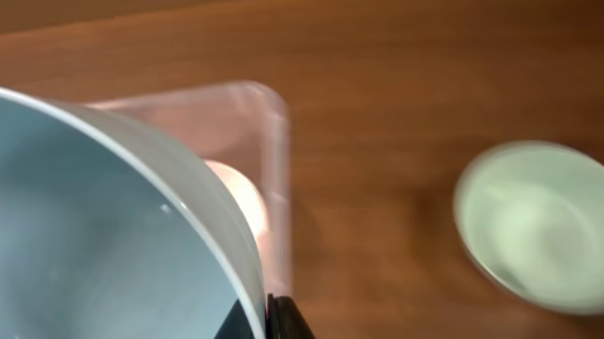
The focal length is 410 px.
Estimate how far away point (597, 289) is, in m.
0.28
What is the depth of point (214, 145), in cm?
33.1
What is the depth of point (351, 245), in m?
0.35
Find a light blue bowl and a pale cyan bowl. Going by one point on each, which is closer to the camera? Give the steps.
Light blue bowl: at (53, 286), depth: about 13.5 cm
Pale cyan bowl: at (549, 213), depth: about 33.1 cm
Comparison: 13.5 < 33.1
Closer to the camera: light blue bowl
